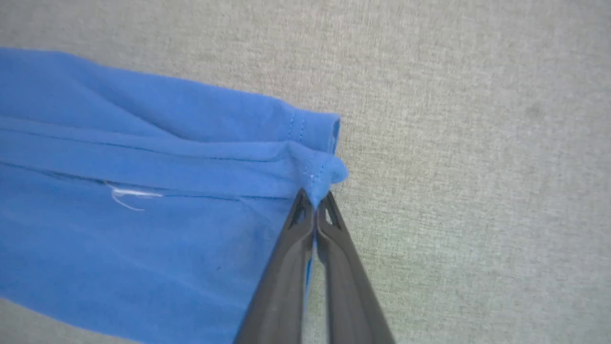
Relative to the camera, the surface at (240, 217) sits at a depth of 107 millimeters.
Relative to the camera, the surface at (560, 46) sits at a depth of 118 millimeters.
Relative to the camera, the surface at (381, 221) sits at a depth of 115 millimeters.
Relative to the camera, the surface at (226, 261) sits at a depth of 107 millimeters.
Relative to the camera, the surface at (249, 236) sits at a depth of 107 millimeters.
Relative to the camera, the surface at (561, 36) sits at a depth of 119 millimeters.
